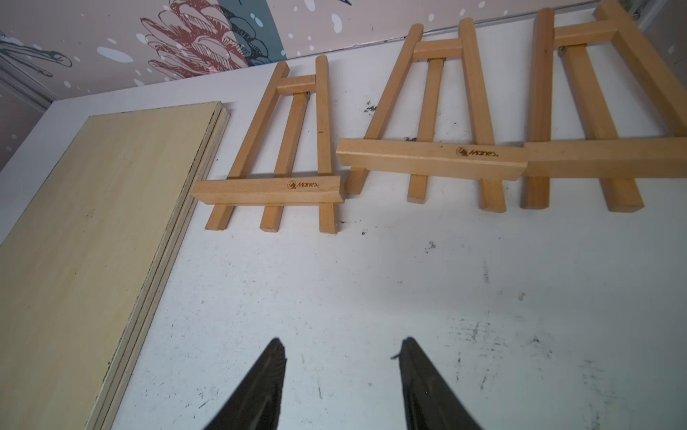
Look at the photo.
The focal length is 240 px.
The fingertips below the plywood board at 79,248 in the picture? yep
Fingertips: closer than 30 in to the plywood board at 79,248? yep
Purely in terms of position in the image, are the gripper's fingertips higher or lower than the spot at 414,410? higher
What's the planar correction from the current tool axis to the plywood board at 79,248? 14.2 in to the left; 4.0 in down
